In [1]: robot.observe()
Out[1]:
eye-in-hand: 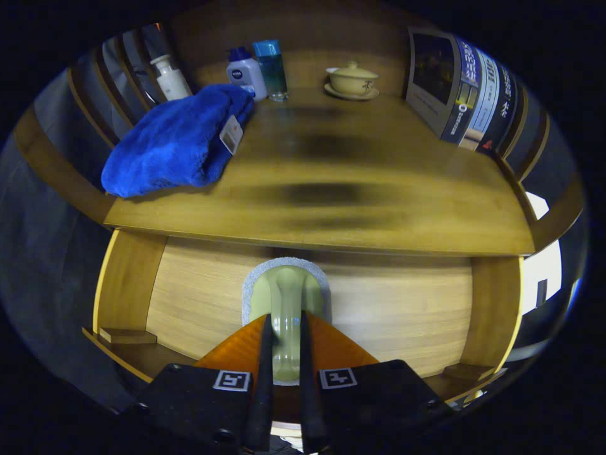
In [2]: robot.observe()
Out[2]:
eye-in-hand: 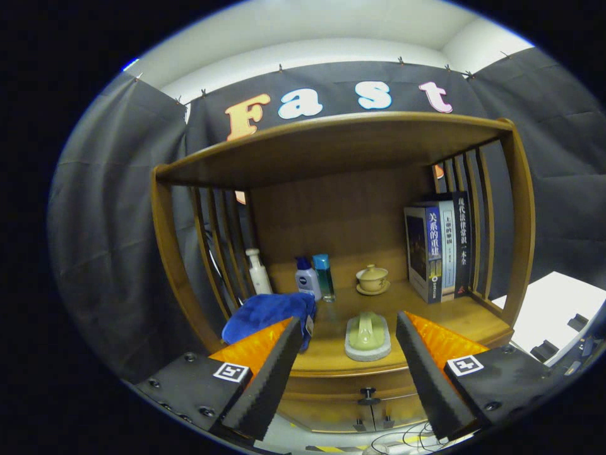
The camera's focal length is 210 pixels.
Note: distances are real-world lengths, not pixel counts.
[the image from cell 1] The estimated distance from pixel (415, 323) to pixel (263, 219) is 244 mm.
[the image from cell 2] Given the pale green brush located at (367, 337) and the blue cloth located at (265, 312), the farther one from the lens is the blue cloth.
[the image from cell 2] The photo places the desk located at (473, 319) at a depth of 255 mm.
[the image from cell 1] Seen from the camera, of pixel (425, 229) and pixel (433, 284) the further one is pixel (433, 284).
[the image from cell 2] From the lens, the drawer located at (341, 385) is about 239 mm away.
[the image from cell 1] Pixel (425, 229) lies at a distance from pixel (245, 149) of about 209 mm.
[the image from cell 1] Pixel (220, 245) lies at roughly 295 mm from the camera.
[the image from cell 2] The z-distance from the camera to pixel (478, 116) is 698 mm.
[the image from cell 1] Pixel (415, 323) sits 216 mm from the camera.
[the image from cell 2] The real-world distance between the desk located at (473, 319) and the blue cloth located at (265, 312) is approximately 428 mm.
